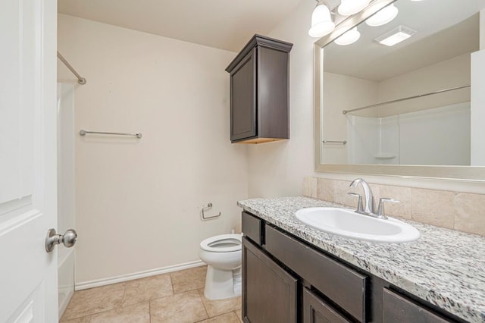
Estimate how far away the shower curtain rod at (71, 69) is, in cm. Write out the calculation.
Endpoints: (56, 55), (85, 84)
Actual size ~ 34.2 cm
Size in pixels = sqrt((85 - 56)**2 + (84 - 55)**2) = 41 px
Focal length ~ 210 px
Depth = focal length * actual size / size in pixels = 210 * 34.2 / 41 = 175.2 cm
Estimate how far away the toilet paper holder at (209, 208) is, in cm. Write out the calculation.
Endpoints: (200, 212), (221, 212)
Actual size ~ 22.9 cm
Size in pixels = 221 - 200 = 21 px
Depth = focal length * actual size / size in pixels = 210 * 22.9 / 21 = 229.0 cm
